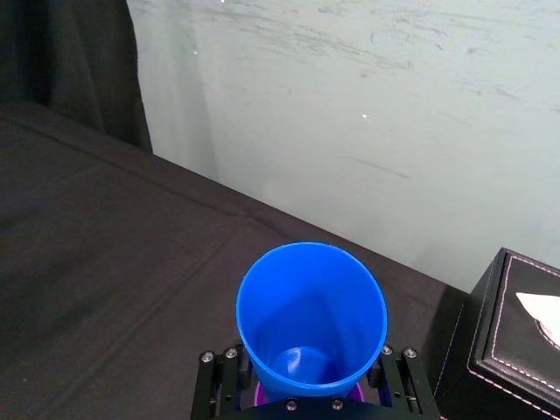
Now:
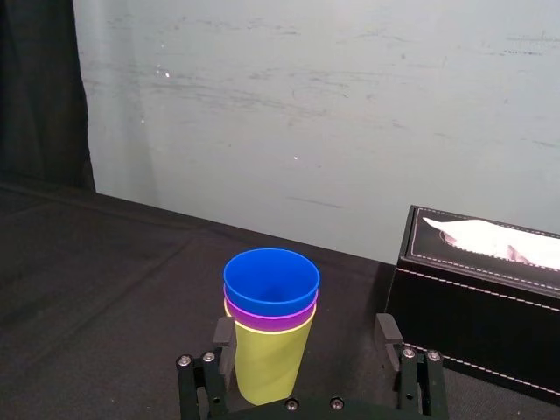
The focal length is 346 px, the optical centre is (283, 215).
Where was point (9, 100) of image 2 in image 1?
[57, 27]
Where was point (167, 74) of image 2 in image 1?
[222, 0]
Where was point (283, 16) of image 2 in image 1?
out of view
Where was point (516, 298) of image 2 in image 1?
out of view
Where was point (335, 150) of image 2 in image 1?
[414, 114]
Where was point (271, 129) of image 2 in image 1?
[339, 78]
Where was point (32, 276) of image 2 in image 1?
[80, 268]
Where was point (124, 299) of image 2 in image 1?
[164, 311]
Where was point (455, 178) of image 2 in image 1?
out of view
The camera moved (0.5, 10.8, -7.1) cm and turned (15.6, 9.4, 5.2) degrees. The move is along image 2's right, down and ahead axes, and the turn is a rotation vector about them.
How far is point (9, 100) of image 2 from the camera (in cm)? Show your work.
Same point in image 1: (57, 27)
Lens distortion: small
Without the rotation = (57, 27) rotated by (-15.6, -9.4, -5.2) degrees = (-18, 143)
Shift in y = 143 − 100 = 43 px
Pixels from centre = 143 − 215 = -72 px
Depth = (focal length × move down − pixels from centre × move ahead) ÷ shift = (346 × 10.8 − (-72) × (-7.1)) ÷ 43 = (3736.8 − 511.2) ÷ 43 = 3225.6 ÷ 43 = 75.0 cm
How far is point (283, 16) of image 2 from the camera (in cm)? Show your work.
Same point in image 1: out of view, so can't triangulate
Depth ≈ 62.5 cm
